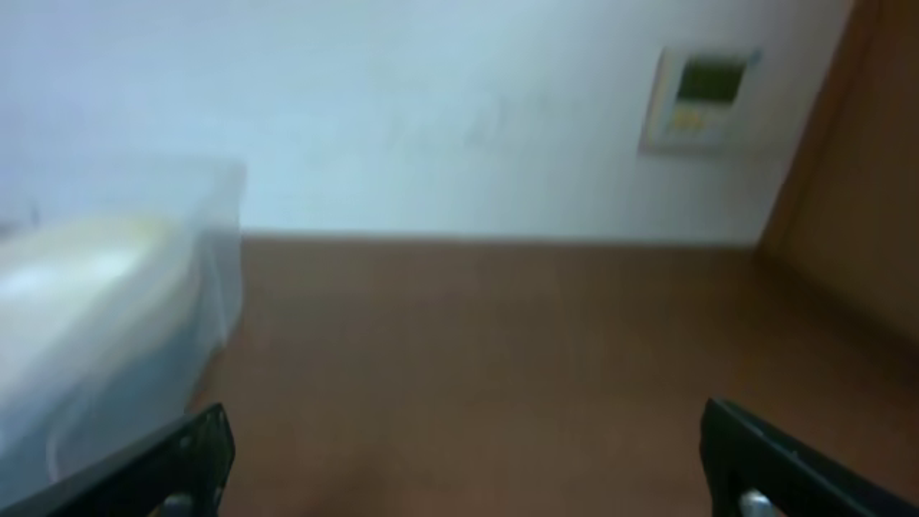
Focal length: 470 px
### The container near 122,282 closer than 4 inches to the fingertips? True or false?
False.

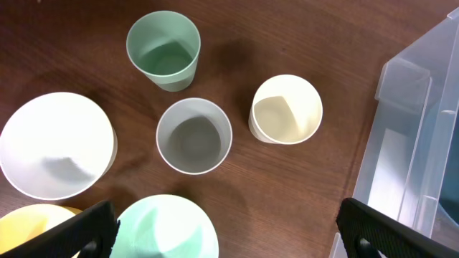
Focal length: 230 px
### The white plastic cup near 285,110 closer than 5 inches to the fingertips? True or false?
False.

